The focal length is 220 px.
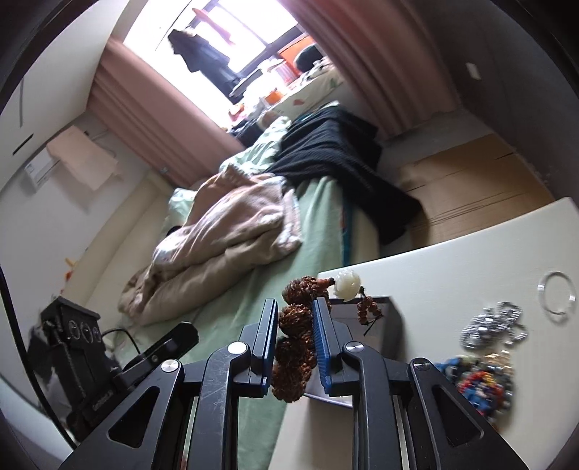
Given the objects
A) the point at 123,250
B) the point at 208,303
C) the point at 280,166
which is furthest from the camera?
the point at 123,250

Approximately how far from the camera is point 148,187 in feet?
6.55

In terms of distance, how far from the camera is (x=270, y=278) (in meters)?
0.46

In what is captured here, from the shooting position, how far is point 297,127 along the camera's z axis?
3.434 ft

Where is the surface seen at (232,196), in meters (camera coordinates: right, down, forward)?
(-0.168, -0.145, 0.596)

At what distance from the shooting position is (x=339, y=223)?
21.13 inches

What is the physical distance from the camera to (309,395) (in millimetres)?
184

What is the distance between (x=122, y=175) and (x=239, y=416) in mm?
2440

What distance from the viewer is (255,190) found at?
0.56 m

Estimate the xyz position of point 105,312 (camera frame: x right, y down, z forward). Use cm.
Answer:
(-170.1, 57.9, 143.6)

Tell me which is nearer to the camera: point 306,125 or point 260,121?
point 306,125

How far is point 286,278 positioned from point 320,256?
7.7 cm

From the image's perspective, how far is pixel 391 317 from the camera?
0.19 metres

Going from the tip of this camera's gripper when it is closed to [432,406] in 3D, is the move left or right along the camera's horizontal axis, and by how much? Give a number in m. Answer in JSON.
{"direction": "right", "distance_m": 0.040}

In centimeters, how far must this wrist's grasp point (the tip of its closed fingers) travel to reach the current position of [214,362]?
6.7

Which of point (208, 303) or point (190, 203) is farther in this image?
point (190, 203)

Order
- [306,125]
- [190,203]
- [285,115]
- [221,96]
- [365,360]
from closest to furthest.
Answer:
[365,360], [306,125], [190,203], [285,115], [221,96]

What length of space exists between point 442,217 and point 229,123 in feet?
7.41

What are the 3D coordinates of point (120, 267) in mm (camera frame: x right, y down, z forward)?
(-1637, 183, 1662)

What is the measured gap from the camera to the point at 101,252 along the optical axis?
1.53 m

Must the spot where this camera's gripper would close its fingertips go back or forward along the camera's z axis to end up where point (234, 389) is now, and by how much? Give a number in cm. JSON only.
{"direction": "back", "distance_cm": 6.5}

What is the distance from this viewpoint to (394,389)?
0.201 feet

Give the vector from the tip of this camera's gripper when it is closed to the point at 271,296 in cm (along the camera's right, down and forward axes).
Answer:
(-4.2, 5.5, 29.0)

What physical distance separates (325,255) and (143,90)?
204.7 centimetres

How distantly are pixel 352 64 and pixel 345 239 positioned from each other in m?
1.12

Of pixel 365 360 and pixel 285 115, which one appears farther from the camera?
pixel 285 115

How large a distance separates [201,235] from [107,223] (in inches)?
73.68
